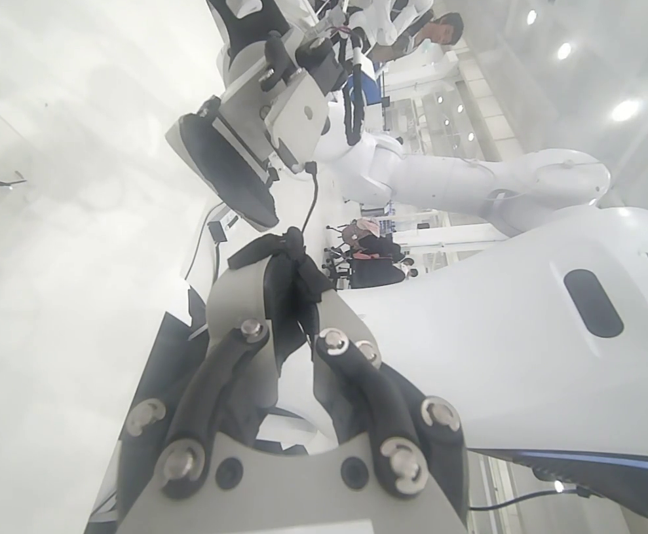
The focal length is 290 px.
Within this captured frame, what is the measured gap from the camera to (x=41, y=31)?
252 mm

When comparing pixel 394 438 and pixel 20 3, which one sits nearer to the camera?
pixel 394 438

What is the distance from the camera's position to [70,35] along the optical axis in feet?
0.911

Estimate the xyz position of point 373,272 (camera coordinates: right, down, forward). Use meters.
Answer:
(0.615, 0.071, 3.871)

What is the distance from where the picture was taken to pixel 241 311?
0.100 m

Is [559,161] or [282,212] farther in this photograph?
[282,212]

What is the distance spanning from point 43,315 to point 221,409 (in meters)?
0.281

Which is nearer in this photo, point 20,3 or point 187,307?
point 20,3

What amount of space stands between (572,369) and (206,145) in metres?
0.352

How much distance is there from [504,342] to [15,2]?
56.0 cm

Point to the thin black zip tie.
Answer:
(316, 194)

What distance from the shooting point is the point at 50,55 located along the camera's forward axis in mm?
258

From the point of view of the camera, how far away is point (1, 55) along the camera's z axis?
220 millimetres

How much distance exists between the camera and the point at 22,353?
0.730ft

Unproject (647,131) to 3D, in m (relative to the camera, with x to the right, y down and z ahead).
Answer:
(3.438, -1.463, 3.450)

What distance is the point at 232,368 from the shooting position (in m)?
0.077

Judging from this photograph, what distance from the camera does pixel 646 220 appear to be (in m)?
0.334

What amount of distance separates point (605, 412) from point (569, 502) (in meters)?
4.727
